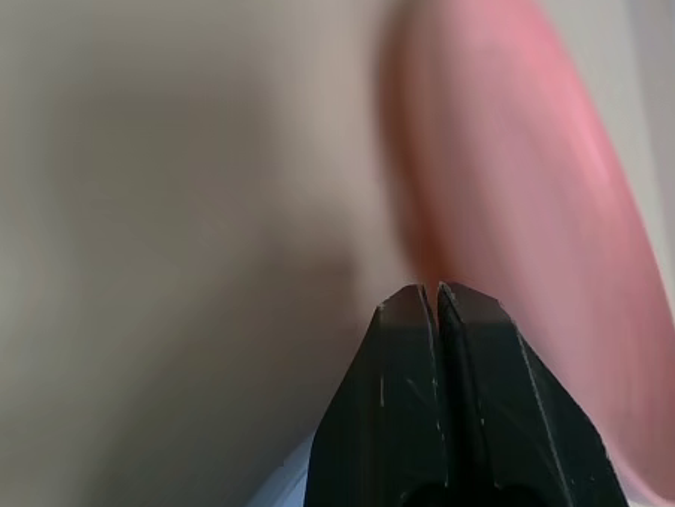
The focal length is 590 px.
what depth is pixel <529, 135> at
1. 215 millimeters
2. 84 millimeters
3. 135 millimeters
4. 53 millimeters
1. 215 millimeters
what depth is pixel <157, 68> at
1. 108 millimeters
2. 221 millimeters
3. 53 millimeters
1. 108 millimeters
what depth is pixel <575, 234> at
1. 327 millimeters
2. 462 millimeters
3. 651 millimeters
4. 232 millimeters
4. 232 millimeters
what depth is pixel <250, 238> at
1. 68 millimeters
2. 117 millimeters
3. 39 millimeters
2. 117 millimeters
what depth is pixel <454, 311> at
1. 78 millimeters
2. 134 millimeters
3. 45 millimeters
1. 78 millimeters
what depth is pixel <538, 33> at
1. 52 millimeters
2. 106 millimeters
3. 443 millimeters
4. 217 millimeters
4. 217 millimeters
